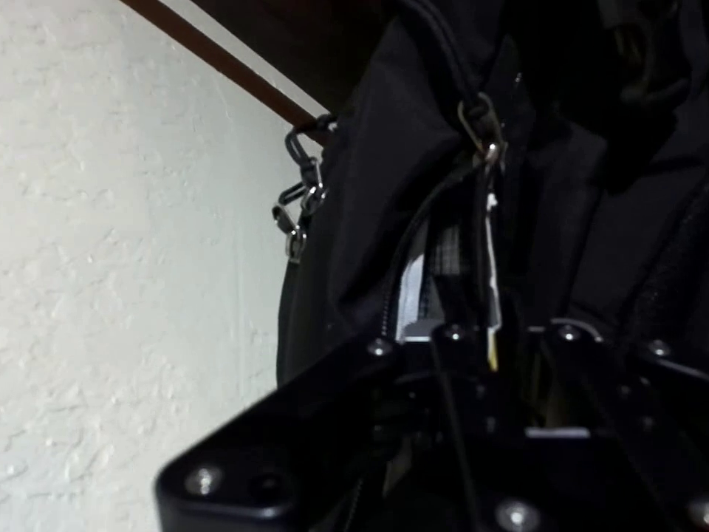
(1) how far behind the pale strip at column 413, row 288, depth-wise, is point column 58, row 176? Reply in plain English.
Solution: Just about 72 mm.
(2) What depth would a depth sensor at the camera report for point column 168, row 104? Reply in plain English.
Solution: I'd say 304 mm.
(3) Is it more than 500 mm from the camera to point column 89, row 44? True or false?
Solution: False
